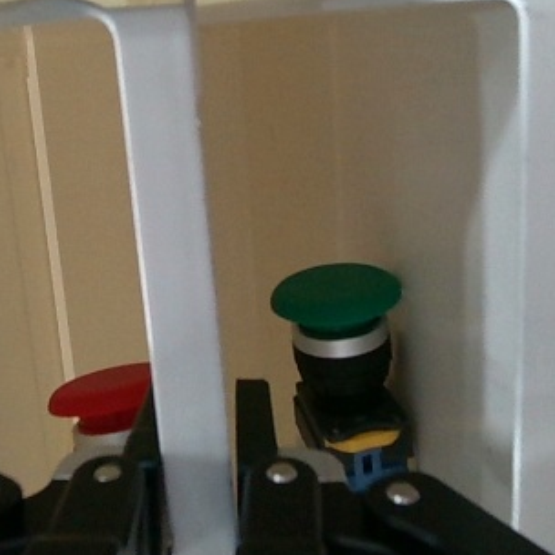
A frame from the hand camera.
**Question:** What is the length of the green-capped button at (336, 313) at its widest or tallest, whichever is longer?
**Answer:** Maybe 1.5 inches.

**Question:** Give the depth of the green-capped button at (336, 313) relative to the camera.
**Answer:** Its depth is about 7.9 inches.

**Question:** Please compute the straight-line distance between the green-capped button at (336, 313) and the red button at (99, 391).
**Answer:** 2.7 inches

